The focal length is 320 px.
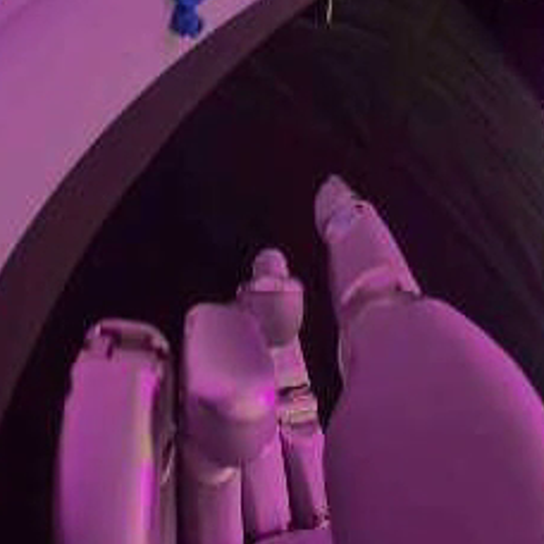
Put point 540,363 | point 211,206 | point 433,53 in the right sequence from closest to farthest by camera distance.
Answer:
point 211,206
point 540,363
point 433,53

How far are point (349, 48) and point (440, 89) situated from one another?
0.496 meters

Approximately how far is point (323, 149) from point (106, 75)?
0.789 meters

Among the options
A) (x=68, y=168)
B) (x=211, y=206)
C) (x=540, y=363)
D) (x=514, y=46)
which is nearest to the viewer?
(x=68, y=168)

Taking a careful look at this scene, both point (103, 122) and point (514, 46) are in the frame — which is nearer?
point (103, 122)

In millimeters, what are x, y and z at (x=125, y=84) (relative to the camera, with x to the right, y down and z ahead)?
(-113, -114, 224)

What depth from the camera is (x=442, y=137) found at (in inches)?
45.63

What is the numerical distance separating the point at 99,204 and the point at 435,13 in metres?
2.148

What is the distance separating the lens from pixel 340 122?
979 mm

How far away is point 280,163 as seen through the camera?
0.858 m

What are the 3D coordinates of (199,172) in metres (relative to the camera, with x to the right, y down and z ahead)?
(-0.179, -0.193, 0.776)

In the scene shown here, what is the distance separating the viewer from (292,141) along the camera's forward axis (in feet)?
2.931

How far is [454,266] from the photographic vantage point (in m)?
0.954

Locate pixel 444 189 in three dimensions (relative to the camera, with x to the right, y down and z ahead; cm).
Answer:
(61.7, -26.2, 105.4)

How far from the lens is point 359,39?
118.3 centimetres

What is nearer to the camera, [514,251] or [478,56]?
[514,251]

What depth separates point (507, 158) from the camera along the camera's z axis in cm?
134.0

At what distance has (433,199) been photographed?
1.014 meters

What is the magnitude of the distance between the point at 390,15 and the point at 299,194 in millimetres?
1121

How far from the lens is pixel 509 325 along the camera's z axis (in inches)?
37.95

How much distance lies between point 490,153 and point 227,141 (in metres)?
1.236

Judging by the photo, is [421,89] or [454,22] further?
[454,22]

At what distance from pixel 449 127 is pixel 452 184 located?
0.915 feet
